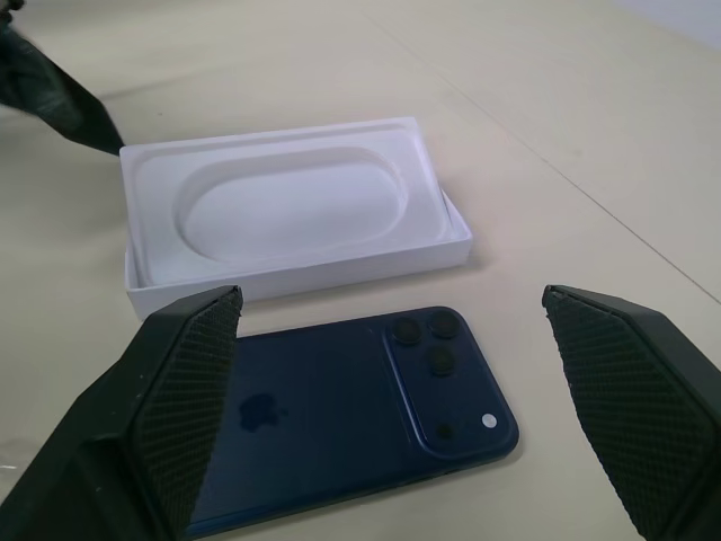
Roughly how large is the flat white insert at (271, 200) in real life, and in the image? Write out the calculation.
True size ≈ 16.8 cm
Edge pixels: (129, 218), (436, 180)
Size in pixels = sqrt((436 - 129)^2 + (218 - 180)^2) = 309 px
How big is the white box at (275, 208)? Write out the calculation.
True size ≈ 16.9 cm
Edge pixels: (129, 233), (437, 182)
Size in pixels = sqrt((437 - 129)^2 + (233 - 182)^2) = 312 px
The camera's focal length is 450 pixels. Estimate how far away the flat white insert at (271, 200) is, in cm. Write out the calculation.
Distance from the camera = focal length * true size / size in pixels = 450 * 16.8 / 309 = 24.5 cm
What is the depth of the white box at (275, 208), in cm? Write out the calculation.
Distance from the camera = focal length * true size / size in pixels = 450 * 16.9 / 312 = 24.4 cm
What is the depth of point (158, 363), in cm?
6.4
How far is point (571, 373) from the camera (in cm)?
9.0
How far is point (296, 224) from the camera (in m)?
0.249
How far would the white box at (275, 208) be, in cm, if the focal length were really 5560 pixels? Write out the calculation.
Distance from the camera = focal length * true size / size in pixels = 5560 * 16.9 / 312 = 301.2 cm
